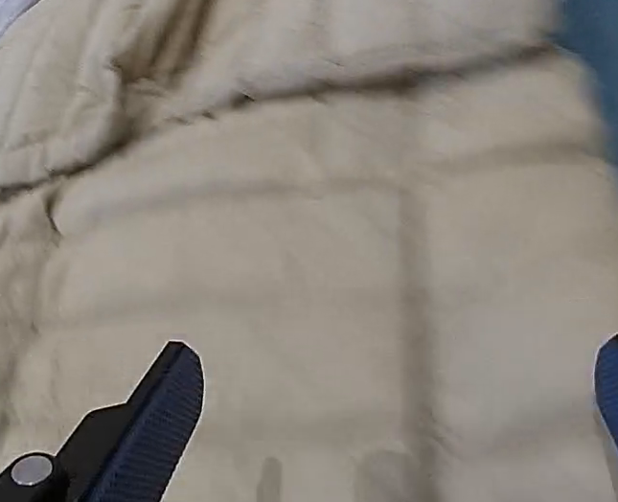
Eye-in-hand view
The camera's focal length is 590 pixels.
The camera's distance to pixel (x=223, y=304) is greater than its distance to pixel (x=308, y=415) by 35 mm.
The camera's distance to pixel (x=519, y=34) is greater than its distance to pixel (x=573, y=455) by 73 mm.
The camera's distance to pixel (x=354, y=126) is greater than its distance to pixel (x=467, y=496) by 92 mm.
The z-distance from the camera to pixel (x=405, y=25) is 229 mm.
Straight-line distance, pixel (x=573, y=455) to pixel (x=223, y=304): 127 mm.
